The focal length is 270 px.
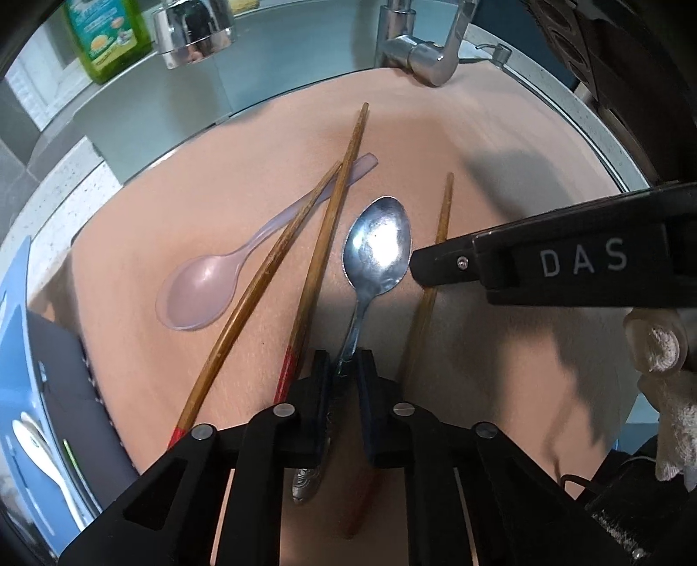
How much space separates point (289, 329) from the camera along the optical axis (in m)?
0.128

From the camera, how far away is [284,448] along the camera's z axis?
65 mm

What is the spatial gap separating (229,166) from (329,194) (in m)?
0.076

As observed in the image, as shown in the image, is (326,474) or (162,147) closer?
(326,474)

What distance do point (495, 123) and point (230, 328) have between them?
0.867 feet

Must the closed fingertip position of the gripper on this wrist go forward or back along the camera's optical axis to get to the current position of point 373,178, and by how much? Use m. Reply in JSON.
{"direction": "forward", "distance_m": 0.023}

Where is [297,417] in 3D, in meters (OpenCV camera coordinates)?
(-0.014, 0.039, 0.075)

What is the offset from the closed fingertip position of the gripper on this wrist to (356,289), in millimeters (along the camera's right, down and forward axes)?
(6, -35, 1)

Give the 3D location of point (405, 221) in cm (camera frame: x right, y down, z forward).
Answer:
(3.3, -3.7, 13.9)

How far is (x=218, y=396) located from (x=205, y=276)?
0.214 ft

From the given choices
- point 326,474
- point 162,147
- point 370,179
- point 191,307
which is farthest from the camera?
point 162,147

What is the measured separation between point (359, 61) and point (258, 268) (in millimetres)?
285

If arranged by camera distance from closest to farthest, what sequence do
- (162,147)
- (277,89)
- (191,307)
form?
(191,307) → (162,147) → (277,89)

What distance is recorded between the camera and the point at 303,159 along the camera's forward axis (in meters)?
0.157

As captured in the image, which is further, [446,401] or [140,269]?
[140,269]

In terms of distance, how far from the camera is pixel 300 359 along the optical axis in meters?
0.123

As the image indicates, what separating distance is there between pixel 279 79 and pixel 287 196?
7.11 inches

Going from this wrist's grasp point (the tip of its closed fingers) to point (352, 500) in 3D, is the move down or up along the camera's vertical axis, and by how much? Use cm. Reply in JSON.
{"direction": "down", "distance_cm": 7.1}

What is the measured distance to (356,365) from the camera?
0.115 m

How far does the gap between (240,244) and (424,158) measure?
131 mm

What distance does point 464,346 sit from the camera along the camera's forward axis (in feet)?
0.414

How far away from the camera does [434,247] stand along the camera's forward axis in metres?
0.116

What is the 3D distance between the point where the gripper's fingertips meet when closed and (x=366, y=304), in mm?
30

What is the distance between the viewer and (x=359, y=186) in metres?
0.151

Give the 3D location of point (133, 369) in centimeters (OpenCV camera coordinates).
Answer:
(-13.0, 5.0, 12.2)

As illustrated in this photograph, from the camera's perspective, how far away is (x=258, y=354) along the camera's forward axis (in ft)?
0.408

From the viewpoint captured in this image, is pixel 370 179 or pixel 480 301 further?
pixel 370 179
